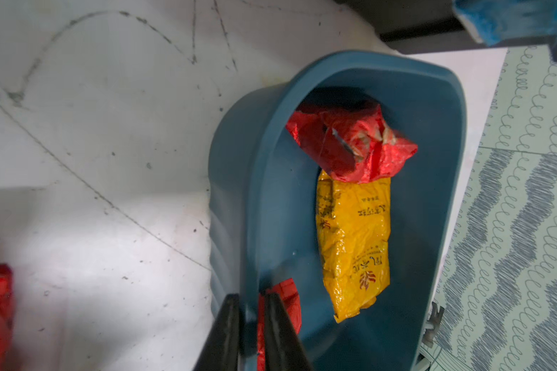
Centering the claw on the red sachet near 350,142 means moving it 2in right and 2in up.
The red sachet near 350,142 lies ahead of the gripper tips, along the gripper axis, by 2in.
